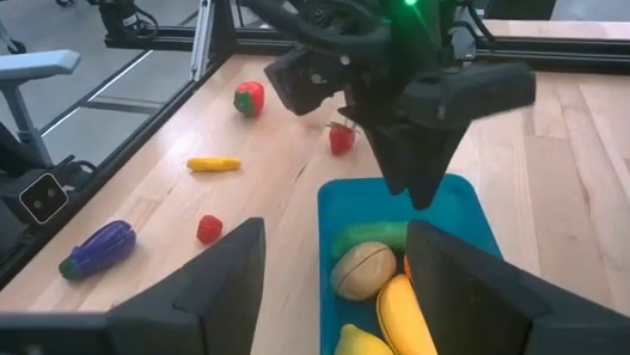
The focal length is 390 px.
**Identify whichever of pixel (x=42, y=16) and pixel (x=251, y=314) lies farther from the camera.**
pixel (x=42, y=16)

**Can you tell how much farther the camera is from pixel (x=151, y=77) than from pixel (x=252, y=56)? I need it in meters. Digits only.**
2.121

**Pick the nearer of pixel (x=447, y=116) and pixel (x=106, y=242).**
pixel (x=447, y=116)

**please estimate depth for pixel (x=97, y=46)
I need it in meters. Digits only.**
3.303

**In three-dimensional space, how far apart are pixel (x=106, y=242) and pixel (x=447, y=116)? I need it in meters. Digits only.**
0.330

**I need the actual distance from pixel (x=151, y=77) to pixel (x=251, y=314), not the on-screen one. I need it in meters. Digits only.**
3.108

